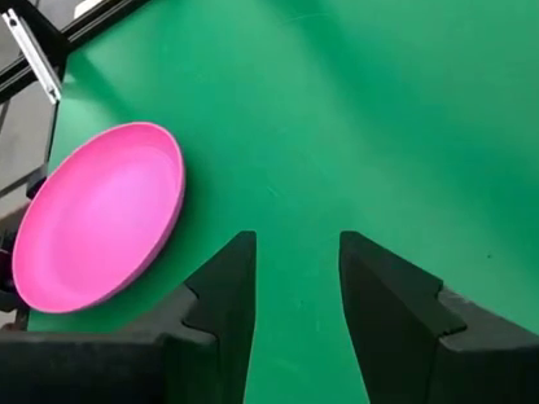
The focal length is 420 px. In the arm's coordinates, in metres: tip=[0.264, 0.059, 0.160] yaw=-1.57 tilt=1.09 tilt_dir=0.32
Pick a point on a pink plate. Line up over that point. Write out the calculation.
Pink plate: pixel (99, 220)
Going straight down, the gripper lands at: (435, 367)
Offset right in the picture ≈ -0.275 m
Offset up in the picture ≈ 0.157 m
Picture right, in the arm's axes = (cos(yaw), sin(yaw)) = (cos(-1.57), sin(-1.57)) = (0.001, -1.000)
Picture up, in the arm's axes = (-sin(yaw), cos(yaw)) = (1.000, 0.001)
Move = offset right × picture right + offset up × picture up = -0.275 × (0.001, -1.000) + 0.157 × (1.000, 0.001) = (0.157, 0.275) m
Goal = tip + move = (0.264, 0.059) + (0.157, 0.275) = (0.421, 0.334) m
Length of the move = √(0.157² + 0.275²) = 0.317 m
Lined up already (within 0.02 m)? 0.317 ≥ 0.02, so no
